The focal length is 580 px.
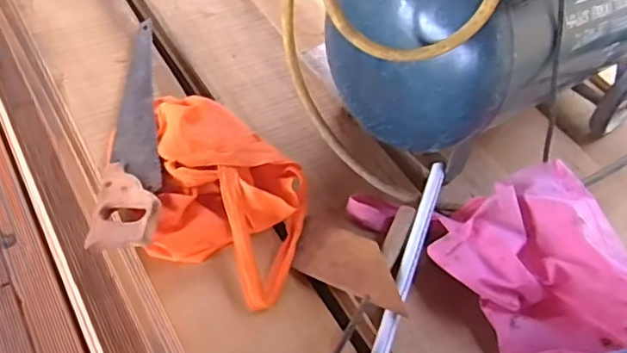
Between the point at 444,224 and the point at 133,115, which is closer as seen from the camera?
the point at 444,224

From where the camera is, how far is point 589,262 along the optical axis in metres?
0.701

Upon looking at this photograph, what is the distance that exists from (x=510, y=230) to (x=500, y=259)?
5.6 cm

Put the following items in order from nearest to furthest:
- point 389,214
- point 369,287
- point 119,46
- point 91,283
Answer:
point 369,287 < point 389,214 < point 91,283 < point 119,46

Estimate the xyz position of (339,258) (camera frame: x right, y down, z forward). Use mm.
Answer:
(36, 111, 789)

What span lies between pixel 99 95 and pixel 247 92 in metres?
0.248

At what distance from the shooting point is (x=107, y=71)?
1.014 meters

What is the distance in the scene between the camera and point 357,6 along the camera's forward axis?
2.646ft

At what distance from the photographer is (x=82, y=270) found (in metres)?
0.961

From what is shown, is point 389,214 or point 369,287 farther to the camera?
point 389,214

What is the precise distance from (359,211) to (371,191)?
2.18 inches

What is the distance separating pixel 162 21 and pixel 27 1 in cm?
26.7

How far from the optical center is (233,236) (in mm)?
788

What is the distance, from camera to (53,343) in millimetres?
1000

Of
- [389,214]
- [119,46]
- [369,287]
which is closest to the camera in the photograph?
[369,287]

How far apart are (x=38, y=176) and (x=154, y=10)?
0.383 m

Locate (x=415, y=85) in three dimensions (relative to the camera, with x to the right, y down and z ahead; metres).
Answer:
(0.129, -0.115, 0.737)

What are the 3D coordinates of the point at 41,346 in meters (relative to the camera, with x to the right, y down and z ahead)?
(-0.464, 0.291, 0.998)

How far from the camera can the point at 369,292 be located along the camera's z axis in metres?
0.755

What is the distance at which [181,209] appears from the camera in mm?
790

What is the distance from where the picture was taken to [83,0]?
1139mm

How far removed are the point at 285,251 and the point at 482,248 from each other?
0.265m

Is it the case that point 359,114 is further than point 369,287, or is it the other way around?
point 359,114
